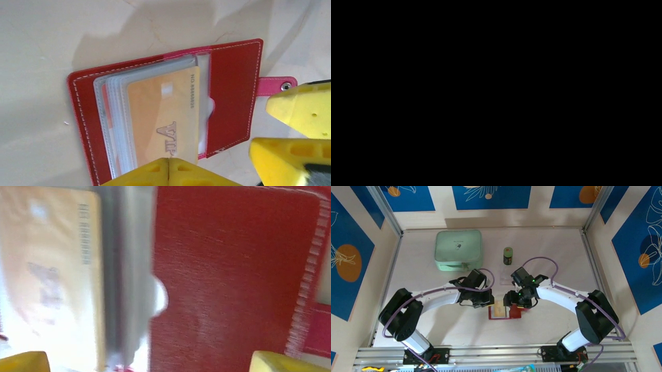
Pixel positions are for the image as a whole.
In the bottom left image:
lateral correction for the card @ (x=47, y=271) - left
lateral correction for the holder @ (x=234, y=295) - right
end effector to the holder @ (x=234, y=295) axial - 0.025 m
